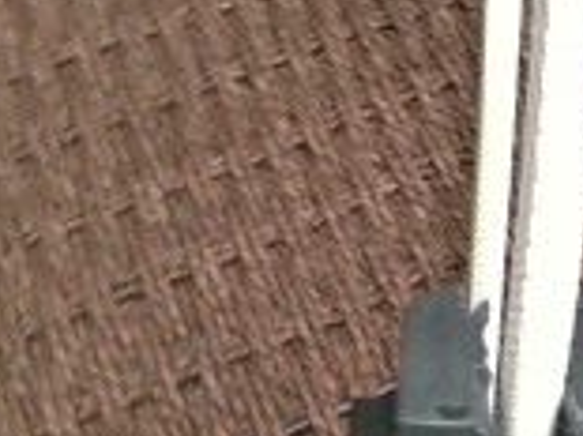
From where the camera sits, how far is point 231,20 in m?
0.252

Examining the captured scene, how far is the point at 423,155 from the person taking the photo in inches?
8.81

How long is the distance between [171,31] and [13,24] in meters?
0.045

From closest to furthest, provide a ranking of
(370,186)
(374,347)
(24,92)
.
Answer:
(374,347) < (370,186) < (24,92)

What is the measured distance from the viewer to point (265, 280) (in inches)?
8.24

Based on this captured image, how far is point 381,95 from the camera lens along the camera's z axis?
9.24 inches

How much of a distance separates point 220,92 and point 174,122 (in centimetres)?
1.5

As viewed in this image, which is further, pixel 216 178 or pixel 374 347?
pixel 216 178

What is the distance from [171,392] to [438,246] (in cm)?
7.6

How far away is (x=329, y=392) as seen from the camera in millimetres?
193

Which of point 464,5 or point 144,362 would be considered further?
point 464,5

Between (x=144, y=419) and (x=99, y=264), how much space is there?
1.69 inches

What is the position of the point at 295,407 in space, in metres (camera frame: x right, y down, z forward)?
(0.001, 0.045, 0.192)

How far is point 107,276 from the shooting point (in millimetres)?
213

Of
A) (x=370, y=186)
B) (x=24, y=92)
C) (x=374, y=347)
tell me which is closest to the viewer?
(x=374, y=347)

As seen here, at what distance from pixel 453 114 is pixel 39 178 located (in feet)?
0.369

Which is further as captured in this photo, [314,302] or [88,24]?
[88,24]

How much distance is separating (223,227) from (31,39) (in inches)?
3.30

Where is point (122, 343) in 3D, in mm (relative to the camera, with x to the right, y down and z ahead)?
(-40, 31, 204)

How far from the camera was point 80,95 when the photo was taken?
0.792ft

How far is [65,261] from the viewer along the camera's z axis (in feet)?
0.709

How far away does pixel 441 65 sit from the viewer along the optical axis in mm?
238

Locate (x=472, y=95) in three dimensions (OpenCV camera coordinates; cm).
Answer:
(5.2, -3.4, 23.2)
